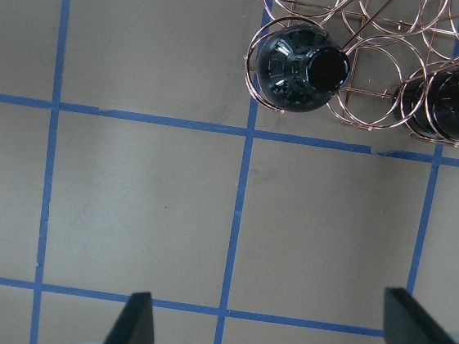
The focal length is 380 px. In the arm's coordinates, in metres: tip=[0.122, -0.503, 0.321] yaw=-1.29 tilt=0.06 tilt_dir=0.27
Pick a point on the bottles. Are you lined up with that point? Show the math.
Bottles: at (301, 73)
Spot straight below the gripper: (247, 190)
Gap right in the image: about 0.028 m
Gap up in the image: about 0.104 m
Image right, in the arm's axes = (cos(yaw), sin(yaw)) = (cos(-1.29), sin(-1.29)) = (0.277, -0.961)
Image up, in the arm's axes = (-sin(yaw), cos(yaw)) = (0.961, 0.277)
Move = gap right * image right + gap up * image up = 0.028 * (0.277, -0.961) + 0.104 * (0.961, 0.277) = (0.108, 0.002) m
Goal = tip + move = (0.122, -0.503) + (0.108, 0.002) = (0.230, -0.501) m
Distance to move = sqrt(0.108^2 + 0.002^2) = 0.108 m
Lined up (within 0.02 m)? 0.108 >= 0.02, so no
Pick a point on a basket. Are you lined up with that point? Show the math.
Basket: at (367, 2)
Spot straight below the gripper: (247, 190)
Gap right in the image: about 0.149 m
Gap up in the image: about 0.227 m
Image right, in the arm's axes = (cos(yaw), sin(yaw)) = (cos(-1.29), sin(-1.29)) = (0.277, -0.961)
Image up, in the arm's axes = (-sin(yaw), cos(yaw)) = (0.961, 0.277)
Move = gap right * image right + gap up * image up = 0.149 * (0.277, -0.961) + 0.227 * (0.961, 0.277) = (0.259, -0.080) m
Goal = tip + move = (0.122, -0.503) + (0.259, -0.080) = (0.381, -0.583) m
Distance to move = sqrt(0.259^2 + (-0.080)^2) = 0.271 m
Lined up (within 0.02 m)? 0.271 >= 0.02, so no
